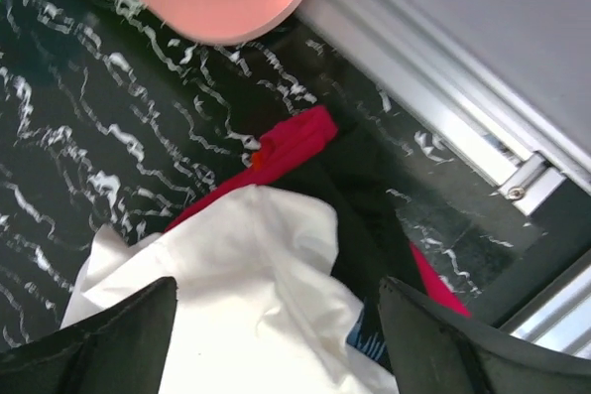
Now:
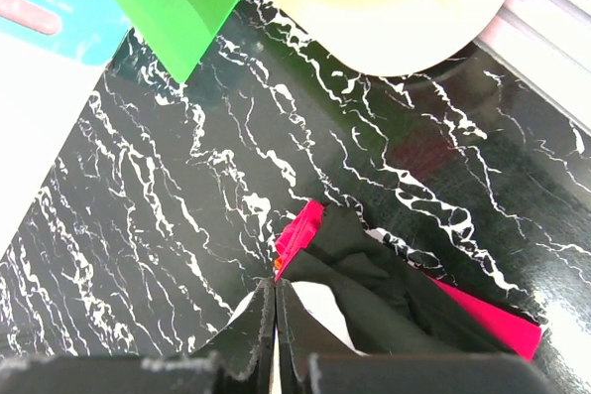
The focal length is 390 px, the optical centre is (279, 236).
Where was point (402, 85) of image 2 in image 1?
[237, 54]
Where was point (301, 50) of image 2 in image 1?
[133, 17]
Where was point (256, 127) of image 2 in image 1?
[93, 101]
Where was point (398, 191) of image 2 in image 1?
[244, 156]
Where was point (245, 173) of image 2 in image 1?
[87, 150]
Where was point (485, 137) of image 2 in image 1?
[314, 101]
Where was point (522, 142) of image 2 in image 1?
[344, 104]
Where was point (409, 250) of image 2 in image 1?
hidden
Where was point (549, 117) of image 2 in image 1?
[362, 82]
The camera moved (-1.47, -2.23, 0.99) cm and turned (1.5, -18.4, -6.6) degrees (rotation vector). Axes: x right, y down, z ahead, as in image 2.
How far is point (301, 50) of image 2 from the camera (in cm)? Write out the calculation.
Same point in image 1: (133, 17)
Lens distortion: small
With the camera's turn undone = (133, 17) rotated by (-1.5, 18.4, 6.6) degrees = (289, 34)
Parallax in y = 34 - 50 = -16 px
Pixels from centre = 34 - 236 = -202 px
Depth = (focal length · move down - pixels from centre · move ahead) / parallax = (390 · (-2.23) - (-202) · 0.99) / (-16) = (-869.7 - (-199.98)) / (-16) = -669.72 / (-16) = 41.9 cm
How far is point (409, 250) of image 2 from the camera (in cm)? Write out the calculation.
Same point in image 1: hidden, so can't triangulate
Depth ≈ 36.4 cm
